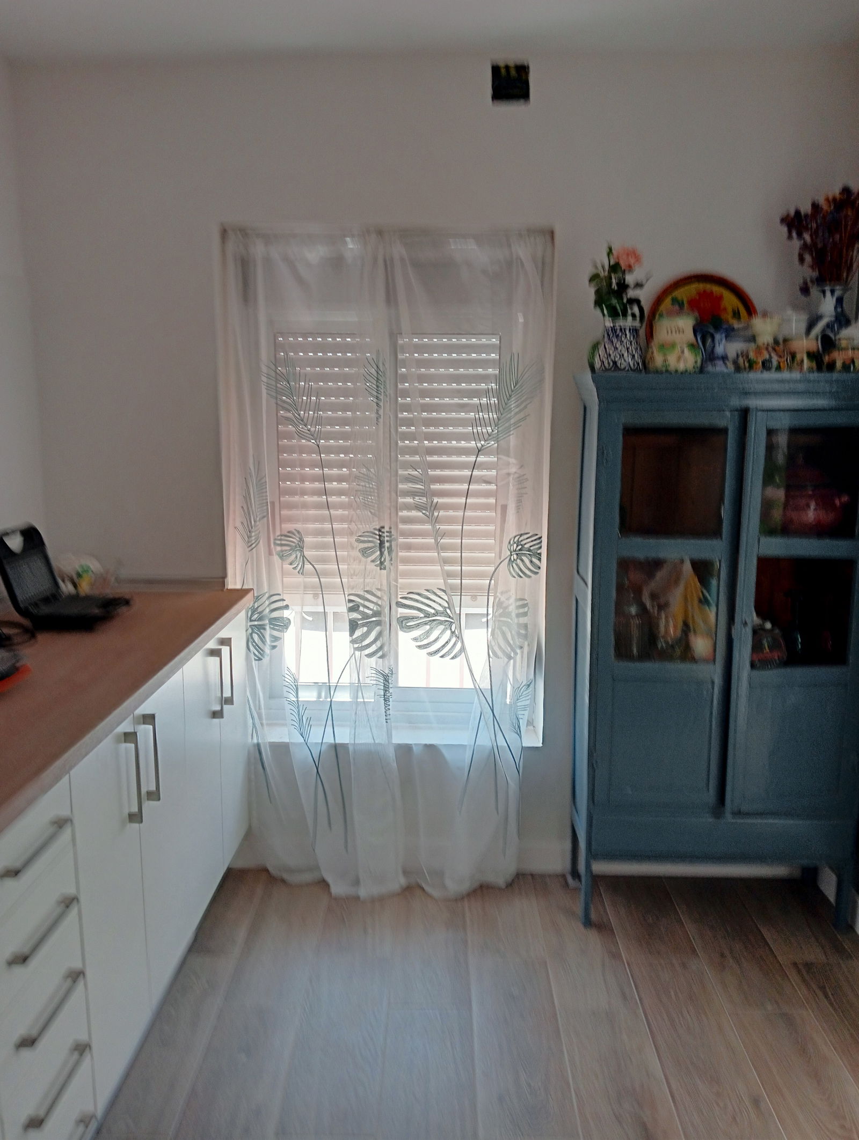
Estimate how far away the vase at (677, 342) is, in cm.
251.5
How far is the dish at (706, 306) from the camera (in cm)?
262.3
